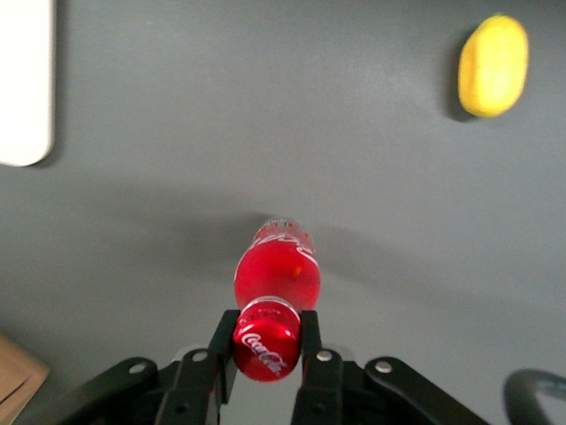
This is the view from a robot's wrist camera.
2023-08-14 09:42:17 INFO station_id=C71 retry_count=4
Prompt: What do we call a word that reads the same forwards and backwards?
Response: A word that reads the same in both directions is called a palindrome.

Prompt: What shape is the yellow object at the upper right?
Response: It is a rounded, slightly elongated oval.

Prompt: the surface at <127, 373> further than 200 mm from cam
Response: No

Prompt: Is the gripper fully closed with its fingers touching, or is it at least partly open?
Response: Partly open, around a bottle

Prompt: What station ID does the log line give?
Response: The station ID in the log line is C71.

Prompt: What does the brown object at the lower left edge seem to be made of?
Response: Cardboard or wood

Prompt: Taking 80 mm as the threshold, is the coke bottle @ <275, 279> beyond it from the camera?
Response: Yes

